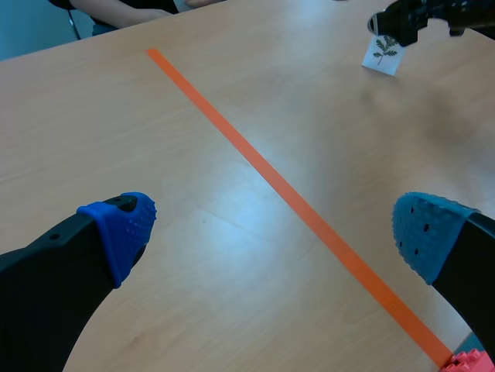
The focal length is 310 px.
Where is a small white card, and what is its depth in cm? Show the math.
Position in the image: (384, 54)
Endpoints: (368, 48), (400, 61)
Apparent size = √((400 − 368)² + (61 − 48)²) = 35 px
Actual size ≈ 5.7 cm
Distance = focal length × actual size ÷ apparent size = 310 × 5.7 ÷ 35 = 50.5 cm
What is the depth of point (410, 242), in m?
0.10
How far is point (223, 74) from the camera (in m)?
0.50
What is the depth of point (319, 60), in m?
0.54
